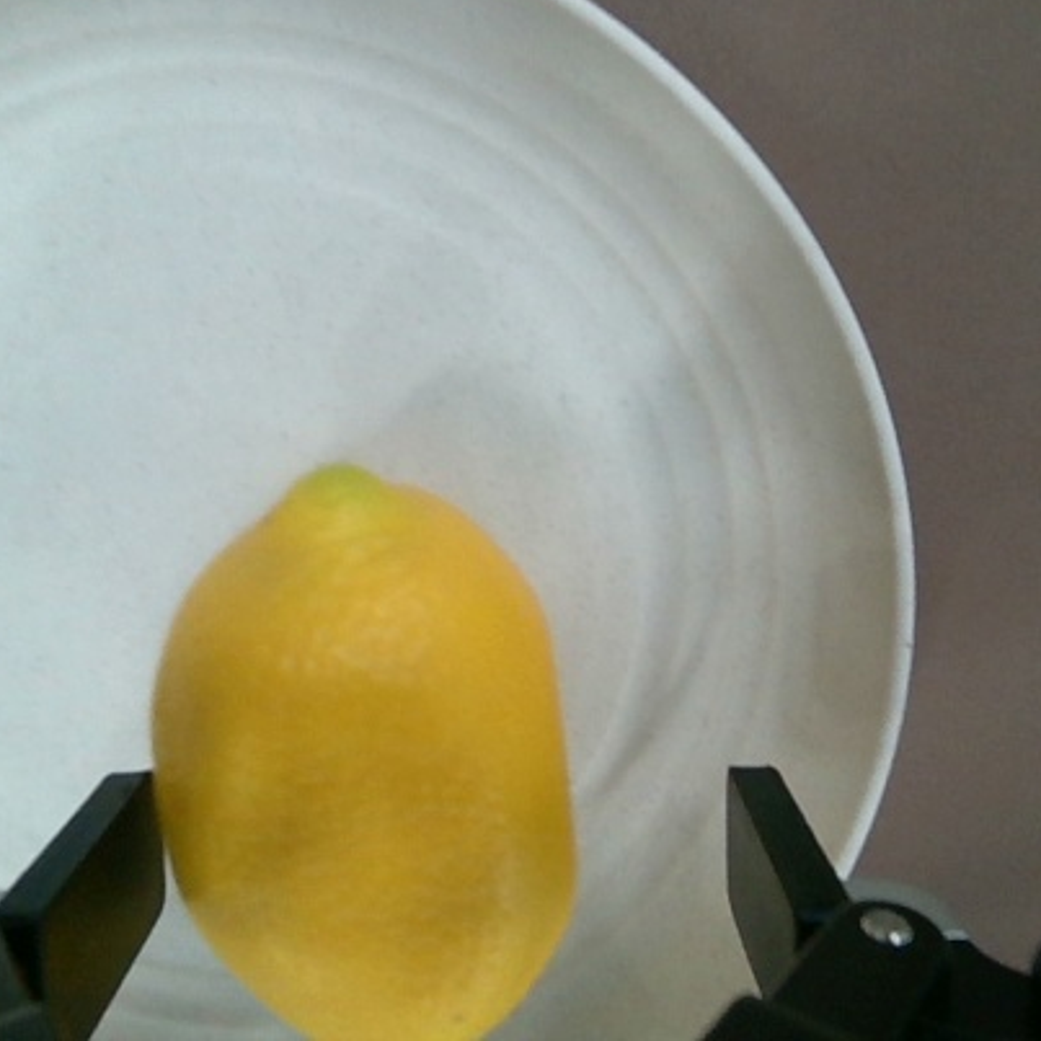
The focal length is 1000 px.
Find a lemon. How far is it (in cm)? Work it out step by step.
Pixel: (365, 786)
Opposite edges: (157, 767), (564, 743)
Size in the image = √((564 - 157)² + (767 - 743)²) = 408 px
Actual size ≈ 6.1 cm
Distance from the camera = focal length × actual size / size in the image = 1000 × 6.1 / 408 = 15.0 cm
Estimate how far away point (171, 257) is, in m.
0.165
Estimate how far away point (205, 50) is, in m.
0.154
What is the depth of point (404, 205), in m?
0.162
